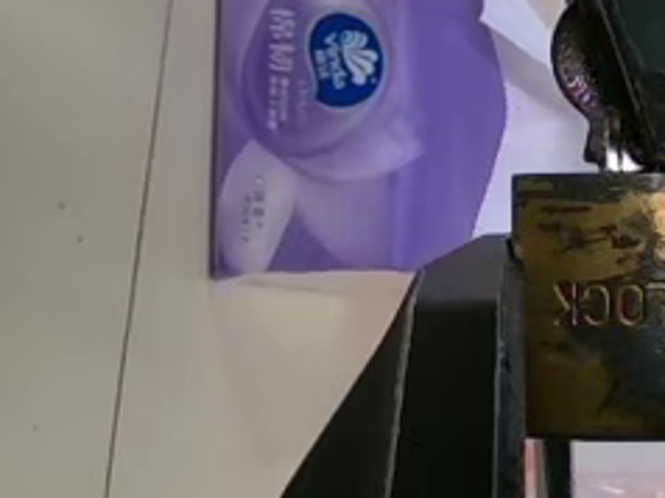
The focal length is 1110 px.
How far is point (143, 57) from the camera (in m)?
0.31
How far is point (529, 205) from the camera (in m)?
0.10
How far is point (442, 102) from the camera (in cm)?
33.0
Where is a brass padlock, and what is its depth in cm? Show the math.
Pixel: (646, 269)
Opposite edges: (648, 176), (653, 438)
Size in the image = √((653 - 648)² + (438 - 176)²) = 262 px
Physical size ≈ 2.3 cm
Depth = focal length · physical size / size in the image = 1110 · 2.3 / 262 = 9.7 cm
